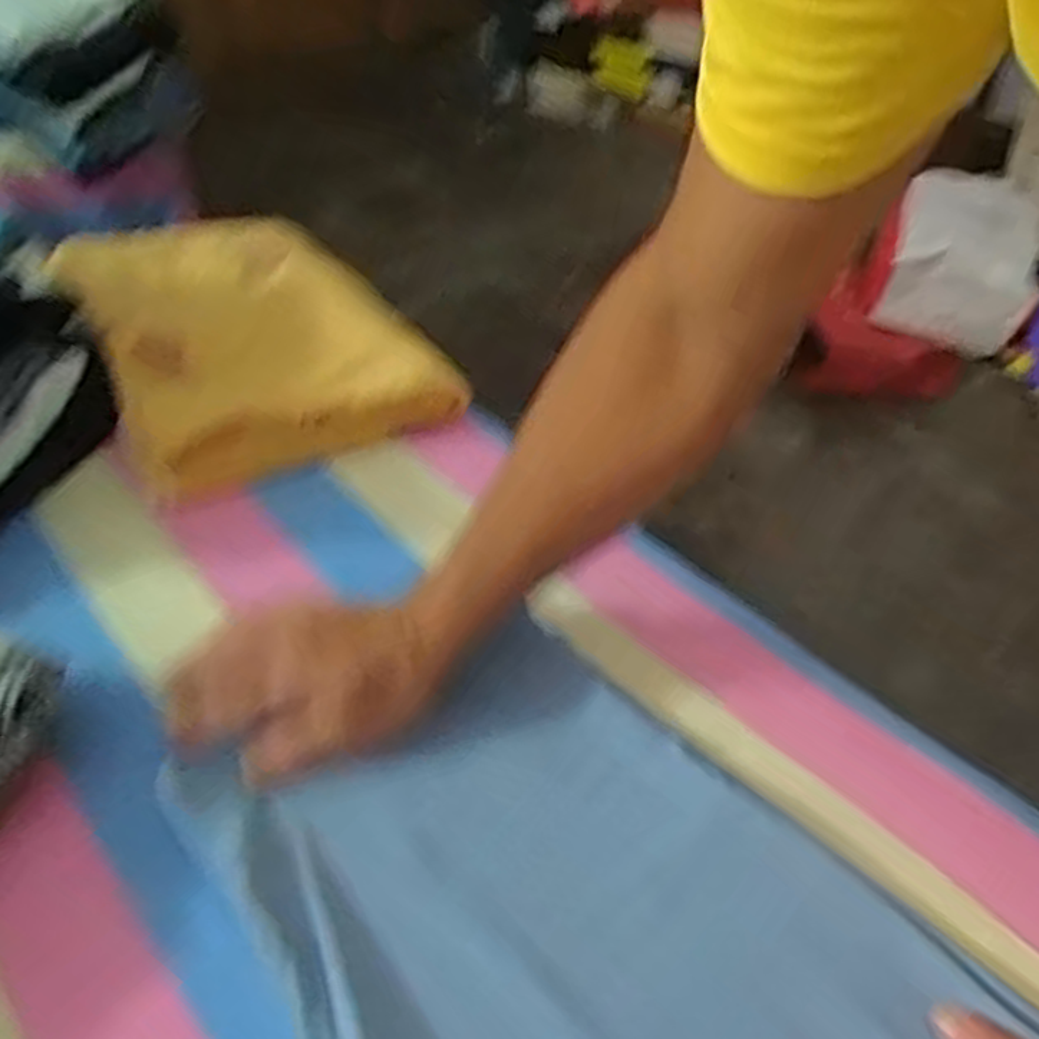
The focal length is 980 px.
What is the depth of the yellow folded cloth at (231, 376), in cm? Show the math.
Opposite edges: (131, 459), (452, 362)
True size ≈ 25.8 cm
Size in pixels = √((452 − 131)² + (459 − 362)²) = 335 px
Distance from the camera = focal length × true size / size in pixels = 980 × 25.8 / 335 = 75.5 cm
